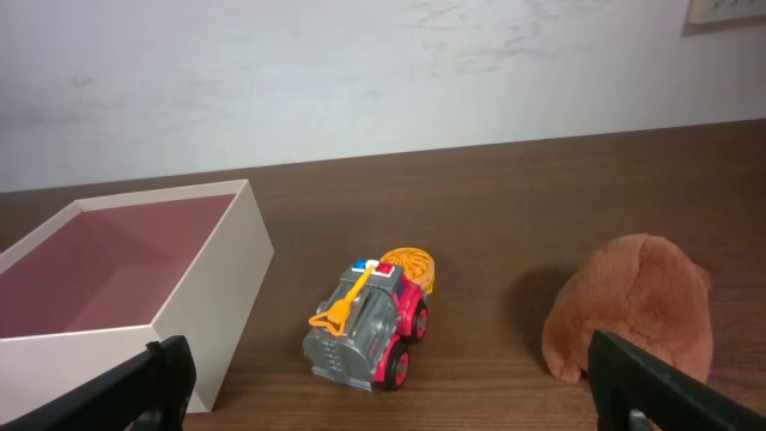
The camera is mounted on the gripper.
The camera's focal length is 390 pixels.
Q1. Reading the objects left to right like words in a sentence, does the brown plush come after or before the grey-and-red toy truck?
A1. After

Q2. Would shoving the brown plush rightward bring it closer to the middle of the picture?
A2. No

